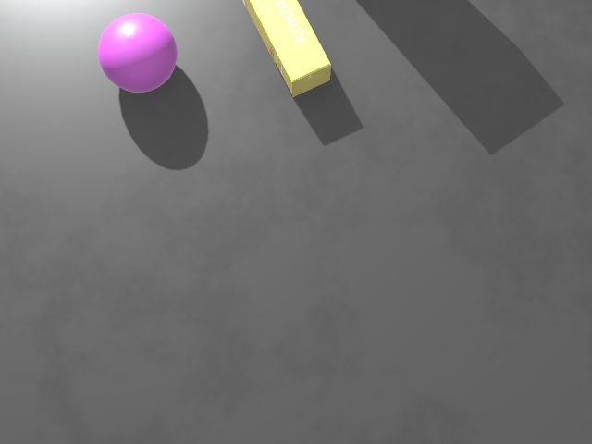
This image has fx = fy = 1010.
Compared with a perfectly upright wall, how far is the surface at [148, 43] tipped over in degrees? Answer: 64 degrees
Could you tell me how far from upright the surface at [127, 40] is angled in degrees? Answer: 82 degrees
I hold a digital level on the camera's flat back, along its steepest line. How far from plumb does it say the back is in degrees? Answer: 76 degrees
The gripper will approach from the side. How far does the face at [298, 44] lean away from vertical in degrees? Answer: 90 degrees
